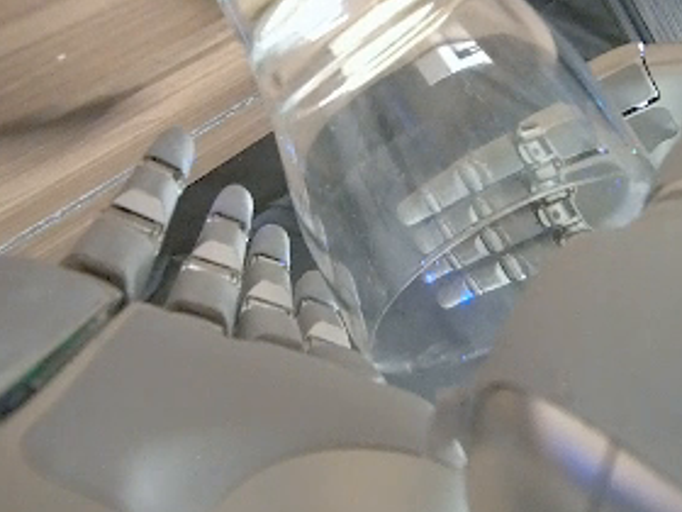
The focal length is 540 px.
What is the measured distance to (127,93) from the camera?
0.185 metres

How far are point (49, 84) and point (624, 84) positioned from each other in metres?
0.258

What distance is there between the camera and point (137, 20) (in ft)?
0.455

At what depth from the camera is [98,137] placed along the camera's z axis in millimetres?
212

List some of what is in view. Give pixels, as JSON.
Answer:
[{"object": "glass cup", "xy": [390, 152]}]

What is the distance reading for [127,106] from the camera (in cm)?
19.7

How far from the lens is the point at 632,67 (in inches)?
10.52

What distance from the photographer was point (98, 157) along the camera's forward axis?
240 millimetres

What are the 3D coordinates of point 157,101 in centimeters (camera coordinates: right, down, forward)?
(-7.6, -5.9, 21.7)

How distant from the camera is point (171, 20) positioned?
153mm

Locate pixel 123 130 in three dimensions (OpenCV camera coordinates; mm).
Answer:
(-92, -49, 224)

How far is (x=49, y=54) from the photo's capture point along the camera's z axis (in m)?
0.126
